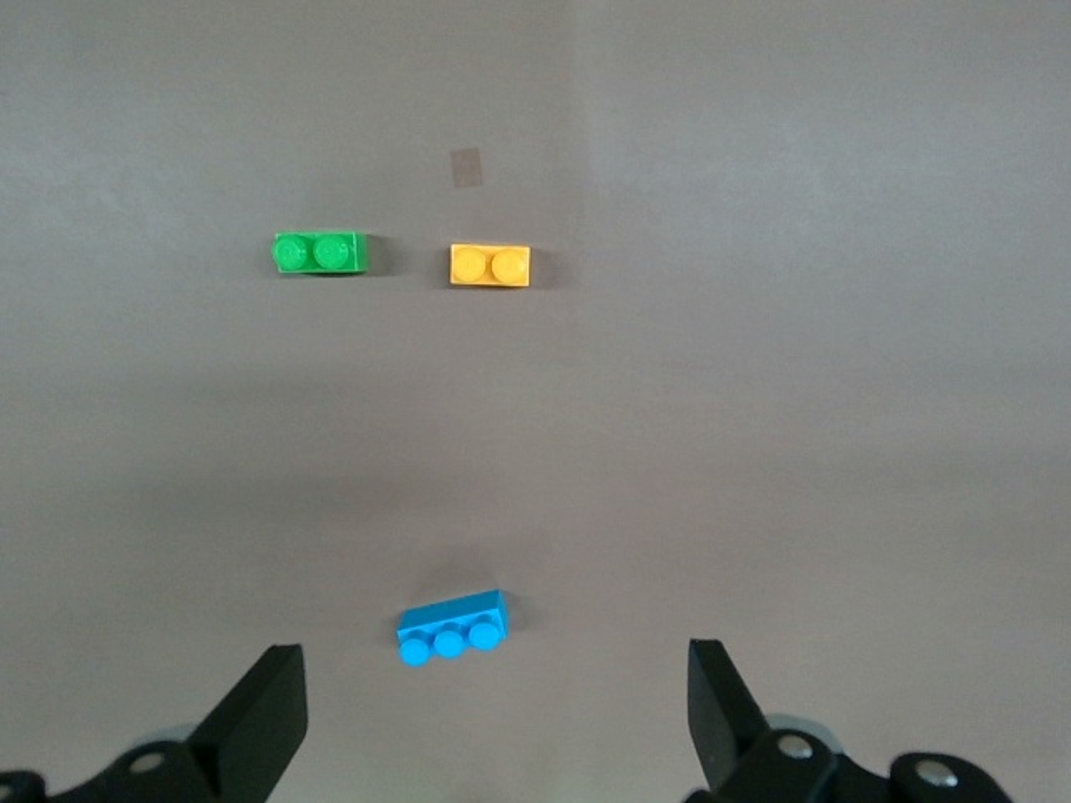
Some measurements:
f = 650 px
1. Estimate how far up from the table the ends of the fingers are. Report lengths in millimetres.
418 mm
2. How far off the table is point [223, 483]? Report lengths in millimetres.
0 mm
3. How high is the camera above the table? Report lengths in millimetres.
565 mm
